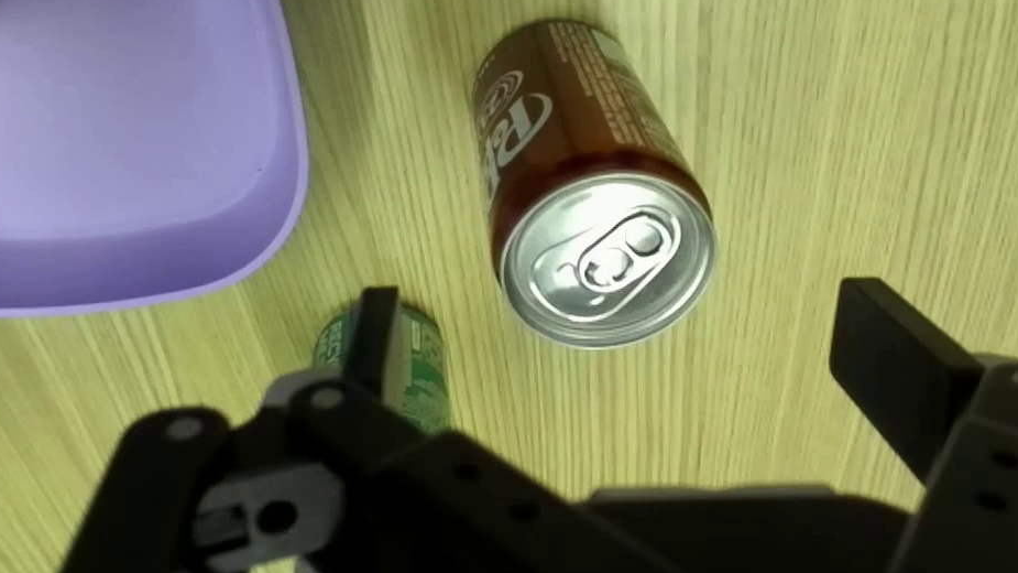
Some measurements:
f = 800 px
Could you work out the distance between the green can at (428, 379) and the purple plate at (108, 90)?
15.3 centimetres
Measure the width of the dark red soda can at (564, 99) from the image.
5.4 centimetres
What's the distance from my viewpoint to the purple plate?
27.6 centimetres
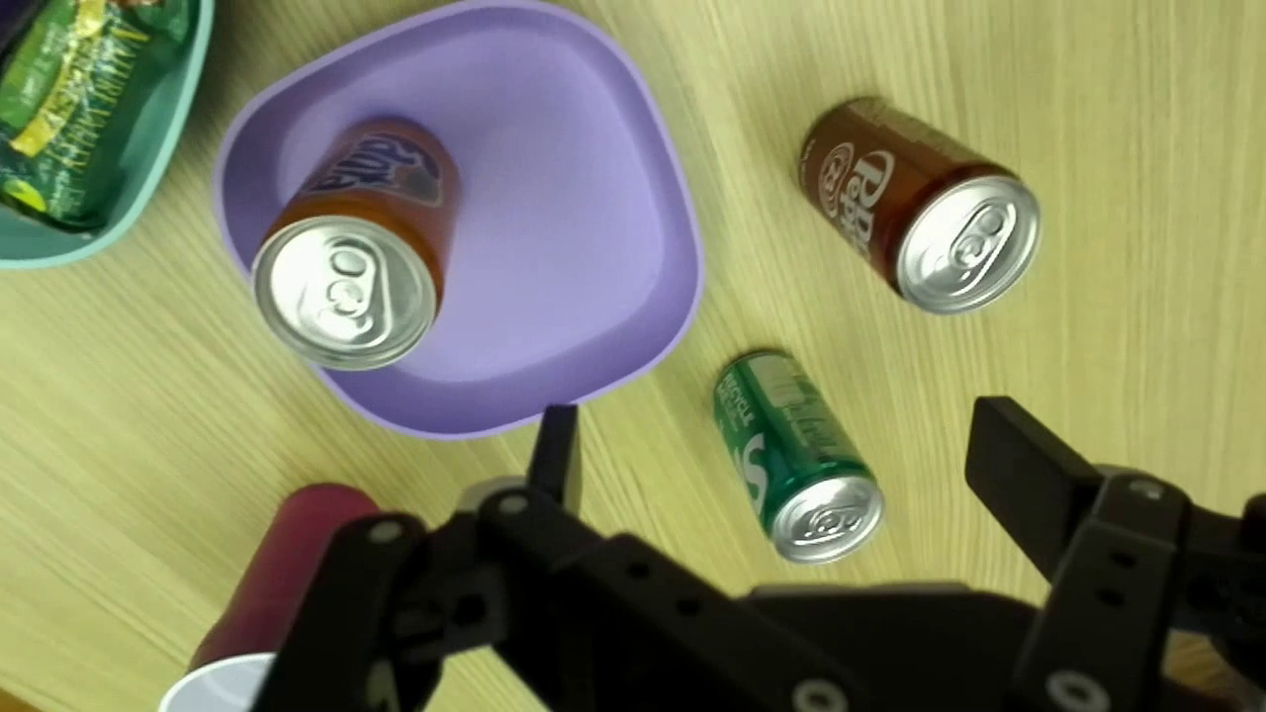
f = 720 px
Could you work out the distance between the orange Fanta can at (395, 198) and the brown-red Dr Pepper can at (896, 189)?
17.4 centimetres
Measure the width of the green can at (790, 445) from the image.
5.3 centimetres
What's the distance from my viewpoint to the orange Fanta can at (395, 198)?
23.0 centimetres
